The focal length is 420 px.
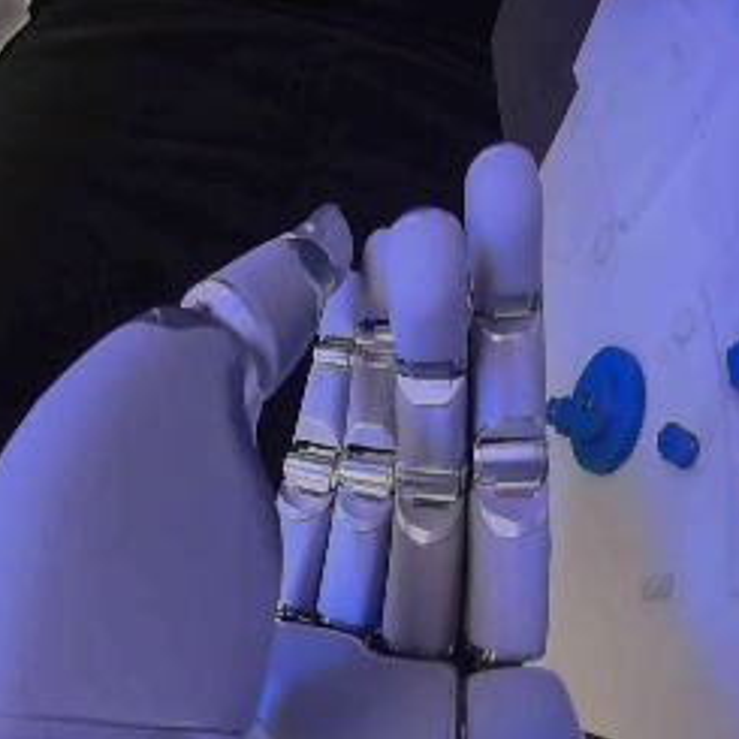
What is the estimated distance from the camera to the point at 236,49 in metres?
0.941

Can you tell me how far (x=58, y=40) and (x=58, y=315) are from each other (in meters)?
1.000

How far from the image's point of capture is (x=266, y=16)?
1.002 metres

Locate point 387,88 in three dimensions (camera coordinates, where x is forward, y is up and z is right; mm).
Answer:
(929, 543, 72)

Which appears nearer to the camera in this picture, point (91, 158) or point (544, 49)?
point (544, 49)

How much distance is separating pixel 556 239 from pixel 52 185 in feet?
3.340

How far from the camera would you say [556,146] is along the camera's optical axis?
382mm

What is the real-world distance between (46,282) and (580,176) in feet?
2.946

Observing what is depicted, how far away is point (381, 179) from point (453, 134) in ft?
0.733

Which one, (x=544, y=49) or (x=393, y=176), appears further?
(x=393, y=176)

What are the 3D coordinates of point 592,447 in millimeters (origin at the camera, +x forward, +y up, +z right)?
(236, -36, 137)

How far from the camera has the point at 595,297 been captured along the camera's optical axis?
283mm

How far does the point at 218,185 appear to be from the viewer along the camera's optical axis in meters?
0.779

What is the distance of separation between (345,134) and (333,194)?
15.1 cm

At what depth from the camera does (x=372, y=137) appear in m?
0.871

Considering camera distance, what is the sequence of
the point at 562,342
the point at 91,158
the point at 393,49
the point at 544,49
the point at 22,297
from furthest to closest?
the point at 393,49
the point at 91,158
the point at 22,297
the point at 544,49
the point at 562,342

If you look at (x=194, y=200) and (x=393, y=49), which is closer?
(x=194, y=200)

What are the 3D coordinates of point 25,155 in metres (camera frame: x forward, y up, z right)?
(0.755, 0.484, -0.874)

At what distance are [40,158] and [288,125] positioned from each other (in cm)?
65.6

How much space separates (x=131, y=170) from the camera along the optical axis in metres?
0.769

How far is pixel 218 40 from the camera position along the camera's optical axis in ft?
3.125

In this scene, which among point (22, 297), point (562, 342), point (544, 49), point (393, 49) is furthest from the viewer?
point (393, 49)

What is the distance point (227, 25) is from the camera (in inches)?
38.60
